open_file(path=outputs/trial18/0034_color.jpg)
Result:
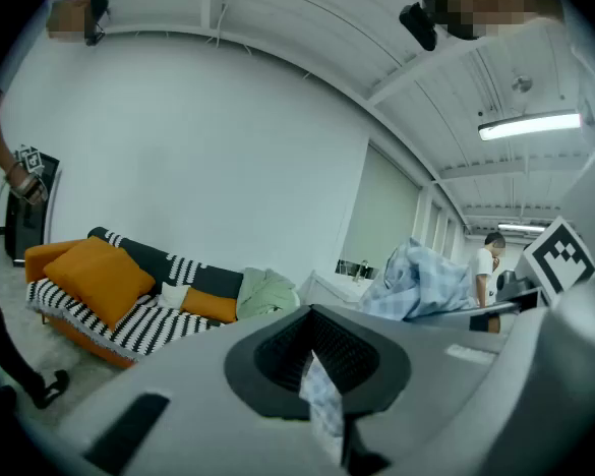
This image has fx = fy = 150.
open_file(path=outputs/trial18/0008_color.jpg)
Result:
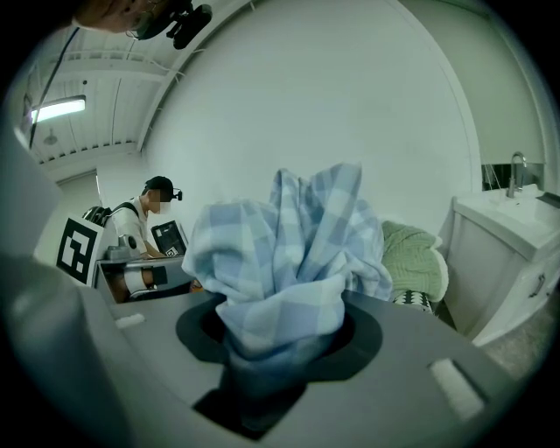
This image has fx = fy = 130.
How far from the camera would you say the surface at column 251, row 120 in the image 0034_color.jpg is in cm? 107.6
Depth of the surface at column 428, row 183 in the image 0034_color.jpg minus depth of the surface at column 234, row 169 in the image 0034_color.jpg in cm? 101.7
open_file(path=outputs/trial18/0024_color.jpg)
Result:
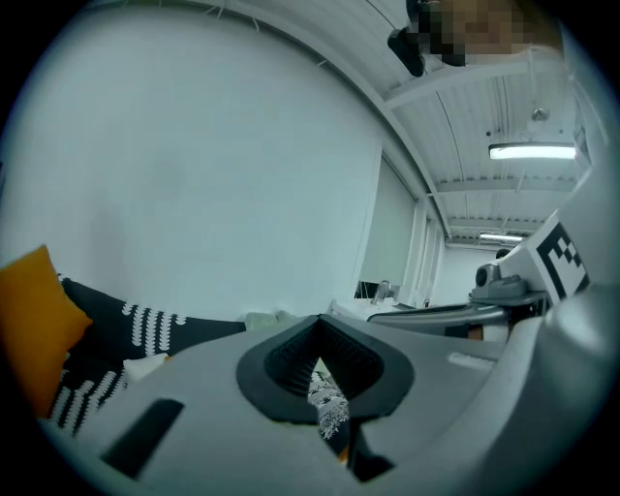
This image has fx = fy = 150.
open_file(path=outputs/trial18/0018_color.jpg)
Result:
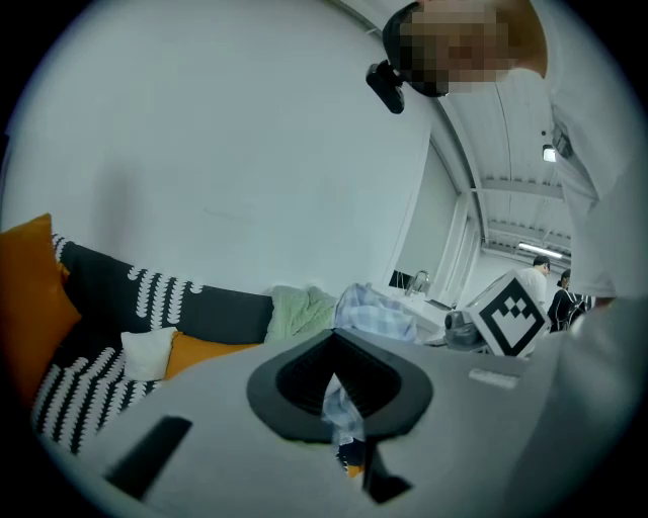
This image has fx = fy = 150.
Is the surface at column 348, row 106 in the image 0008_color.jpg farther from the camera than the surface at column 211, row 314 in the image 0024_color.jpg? no
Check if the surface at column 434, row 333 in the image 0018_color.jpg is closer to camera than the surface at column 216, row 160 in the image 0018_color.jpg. no
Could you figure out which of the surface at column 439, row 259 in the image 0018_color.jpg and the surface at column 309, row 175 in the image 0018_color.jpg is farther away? surface at column 439, row 259 in the image 0018_color.jpg
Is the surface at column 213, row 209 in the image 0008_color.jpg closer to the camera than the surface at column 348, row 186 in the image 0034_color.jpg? yes
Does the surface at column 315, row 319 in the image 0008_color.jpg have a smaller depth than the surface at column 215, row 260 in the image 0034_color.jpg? yes
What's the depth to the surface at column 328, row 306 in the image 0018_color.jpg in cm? 68.2
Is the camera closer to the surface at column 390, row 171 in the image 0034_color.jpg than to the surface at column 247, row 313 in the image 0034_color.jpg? no
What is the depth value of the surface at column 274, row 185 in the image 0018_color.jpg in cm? 56.7
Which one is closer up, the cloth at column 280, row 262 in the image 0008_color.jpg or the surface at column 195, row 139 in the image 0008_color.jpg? cloth at column 280, row 262 in the image 0008_color.jpg
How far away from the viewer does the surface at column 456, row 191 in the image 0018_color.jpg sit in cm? 195.9
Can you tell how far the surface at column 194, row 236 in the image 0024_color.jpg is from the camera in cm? 54.9
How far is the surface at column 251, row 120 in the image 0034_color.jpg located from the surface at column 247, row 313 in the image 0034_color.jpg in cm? 149.4
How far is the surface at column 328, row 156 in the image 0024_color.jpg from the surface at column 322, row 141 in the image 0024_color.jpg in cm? 11.3
